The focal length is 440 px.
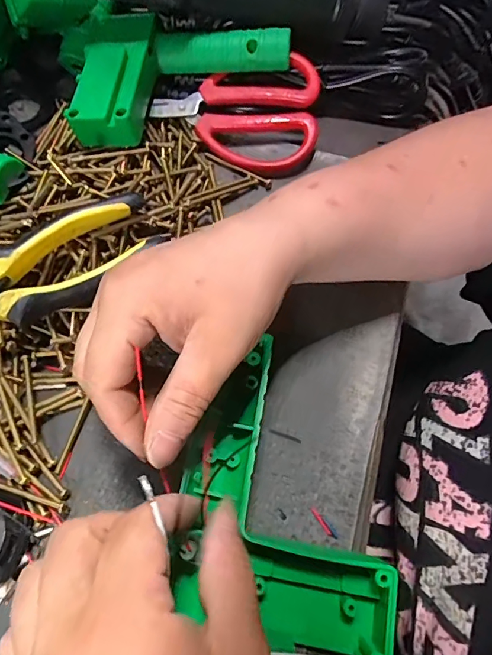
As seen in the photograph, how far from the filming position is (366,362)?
0.273 m

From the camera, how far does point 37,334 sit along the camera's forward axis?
0.858 ft

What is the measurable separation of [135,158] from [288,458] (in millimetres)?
230

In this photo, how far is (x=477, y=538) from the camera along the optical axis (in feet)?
0.664

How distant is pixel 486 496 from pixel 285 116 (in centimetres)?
27.5

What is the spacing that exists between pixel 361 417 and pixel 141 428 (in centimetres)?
13.2

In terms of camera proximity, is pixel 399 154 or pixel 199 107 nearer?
pixel 399 154

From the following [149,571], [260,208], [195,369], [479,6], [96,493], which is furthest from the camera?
[479,6]

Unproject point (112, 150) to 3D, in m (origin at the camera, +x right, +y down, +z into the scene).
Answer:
(-0.097, -0.126, 0.312)

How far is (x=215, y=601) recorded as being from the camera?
0.162 meters

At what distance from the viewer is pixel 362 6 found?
0.341 metres

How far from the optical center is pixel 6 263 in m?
0.239

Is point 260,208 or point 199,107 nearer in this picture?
point 260,208

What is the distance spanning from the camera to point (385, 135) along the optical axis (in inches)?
14.35

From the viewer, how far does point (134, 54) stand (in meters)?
0.313

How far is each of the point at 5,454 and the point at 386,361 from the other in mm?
226

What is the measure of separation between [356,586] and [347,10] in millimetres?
379

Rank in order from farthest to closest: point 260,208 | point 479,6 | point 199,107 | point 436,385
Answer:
point 479,6, point 199,107, point 436,385, point 260,208

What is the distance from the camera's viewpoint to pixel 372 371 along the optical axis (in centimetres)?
27.0

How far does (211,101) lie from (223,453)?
262mm

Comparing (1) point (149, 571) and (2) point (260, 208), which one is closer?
(1) point (149, 571)

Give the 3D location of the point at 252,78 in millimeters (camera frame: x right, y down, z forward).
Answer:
(3, -187, 335)

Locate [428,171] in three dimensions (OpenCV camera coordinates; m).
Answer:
(0.096, -0.082, 0.242)
